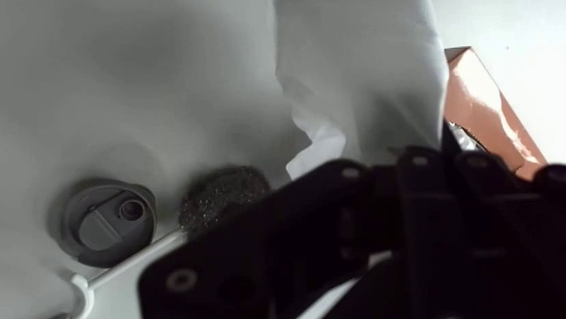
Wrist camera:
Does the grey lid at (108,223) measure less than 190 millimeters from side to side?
Yes
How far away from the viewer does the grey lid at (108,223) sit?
0.484 meters
